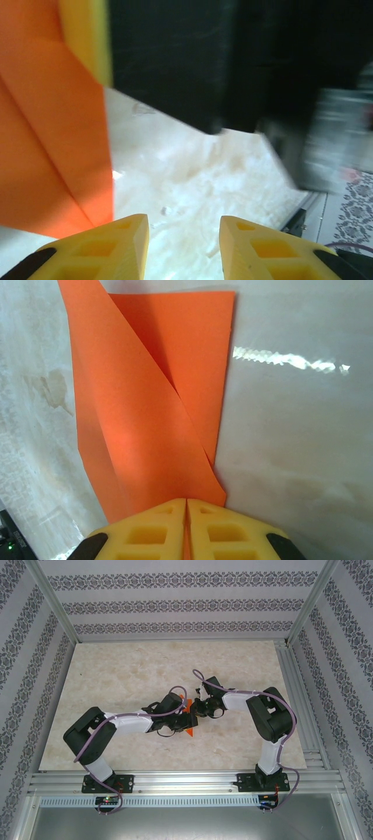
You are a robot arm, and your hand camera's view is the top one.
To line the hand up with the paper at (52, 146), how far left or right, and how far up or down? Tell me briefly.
It needs 54 mm to the left and 30 mm up.

